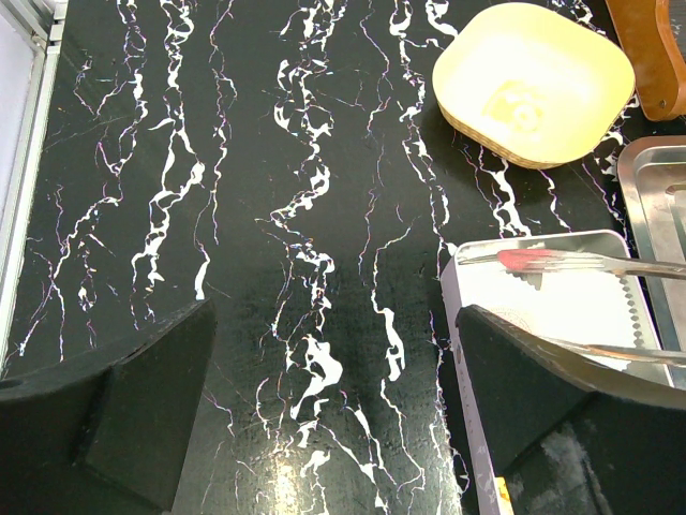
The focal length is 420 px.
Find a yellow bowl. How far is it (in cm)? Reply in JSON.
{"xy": [530, 83], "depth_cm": 37.1}
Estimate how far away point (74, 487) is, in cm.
8.0
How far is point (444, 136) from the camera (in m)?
0.361
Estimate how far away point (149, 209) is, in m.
0.345
